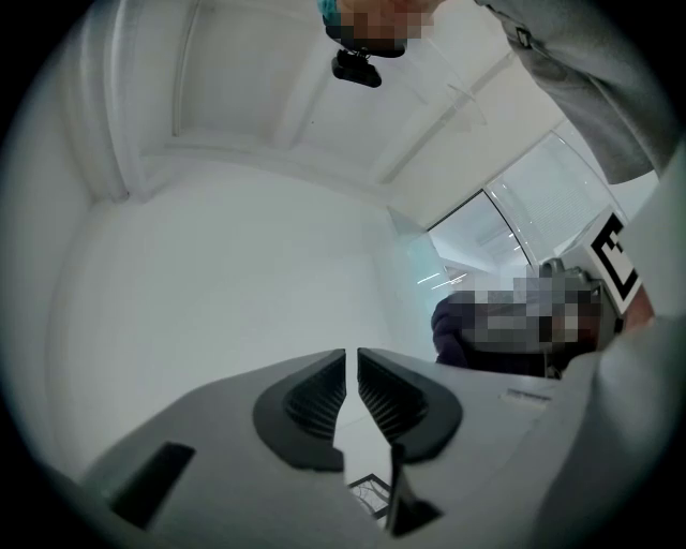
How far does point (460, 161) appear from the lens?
0.833 m

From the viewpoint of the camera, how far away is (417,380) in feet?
0.200

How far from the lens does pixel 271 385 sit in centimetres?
5.7

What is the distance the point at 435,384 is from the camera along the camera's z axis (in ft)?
0.182

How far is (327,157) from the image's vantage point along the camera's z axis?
787mm

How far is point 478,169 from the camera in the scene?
81.8cm

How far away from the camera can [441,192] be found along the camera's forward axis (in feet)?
3.311

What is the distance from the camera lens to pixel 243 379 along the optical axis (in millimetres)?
60

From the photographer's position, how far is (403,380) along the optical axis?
0.064 metres
